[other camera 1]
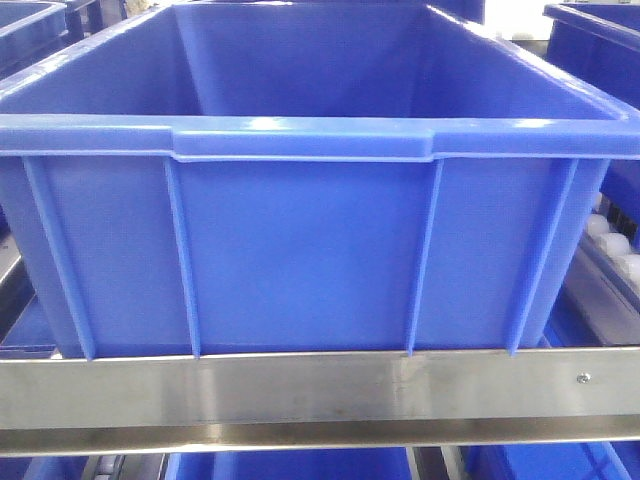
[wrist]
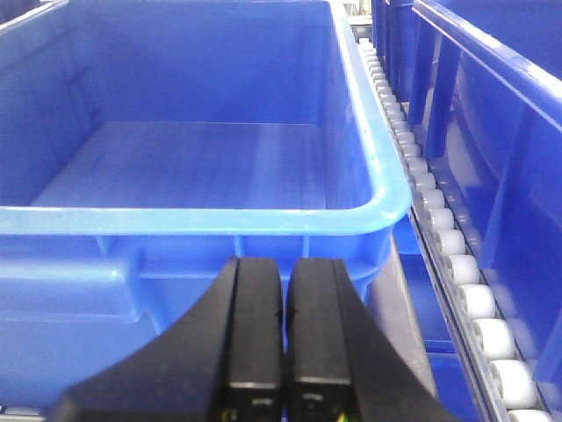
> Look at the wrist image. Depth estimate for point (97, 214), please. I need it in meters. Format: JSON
{"value_m": 0.162}
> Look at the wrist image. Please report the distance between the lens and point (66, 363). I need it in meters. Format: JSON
{"value_m": 0.216}
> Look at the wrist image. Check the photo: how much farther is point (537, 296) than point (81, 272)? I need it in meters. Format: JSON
{"value_m": 0.123}
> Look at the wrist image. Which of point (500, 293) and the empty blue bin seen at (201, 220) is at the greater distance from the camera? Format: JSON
{"value": "point (500, 293)"}
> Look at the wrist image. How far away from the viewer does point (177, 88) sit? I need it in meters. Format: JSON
{"value_m": 0.544}
